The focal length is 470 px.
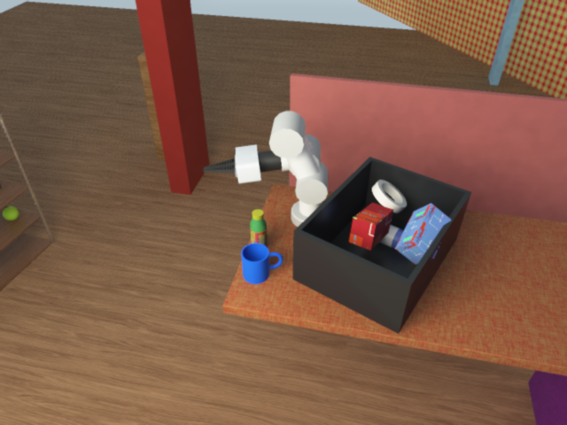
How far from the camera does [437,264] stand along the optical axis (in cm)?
121.6

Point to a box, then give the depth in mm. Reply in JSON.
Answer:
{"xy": [421, 232], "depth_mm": 1118}

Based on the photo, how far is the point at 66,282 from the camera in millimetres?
2358

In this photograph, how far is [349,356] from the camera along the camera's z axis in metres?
2.03

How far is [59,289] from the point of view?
2.32m

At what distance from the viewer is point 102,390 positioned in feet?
6.25

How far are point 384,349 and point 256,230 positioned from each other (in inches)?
43.08

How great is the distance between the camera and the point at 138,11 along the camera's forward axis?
2.24m

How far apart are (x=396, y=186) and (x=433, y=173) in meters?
0.47

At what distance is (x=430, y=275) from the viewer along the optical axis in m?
1.19

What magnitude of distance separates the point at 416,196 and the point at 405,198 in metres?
0.04

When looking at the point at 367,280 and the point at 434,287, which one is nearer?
the point at 367,280

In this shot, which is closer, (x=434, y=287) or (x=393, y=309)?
(x=393, y=309)

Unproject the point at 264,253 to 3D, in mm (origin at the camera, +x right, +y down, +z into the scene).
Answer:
(-50, 108, 1238)

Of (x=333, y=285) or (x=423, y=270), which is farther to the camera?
(x=333, y=285)

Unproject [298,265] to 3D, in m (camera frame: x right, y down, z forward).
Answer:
(0.037, 0.133, 1.194)

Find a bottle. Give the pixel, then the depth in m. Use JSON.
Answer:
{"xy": [258, 227], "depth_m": 1.258}

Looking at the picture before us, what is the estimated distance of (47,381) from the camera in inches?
76.31

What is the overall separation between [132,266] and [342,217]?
147.2 centimetres
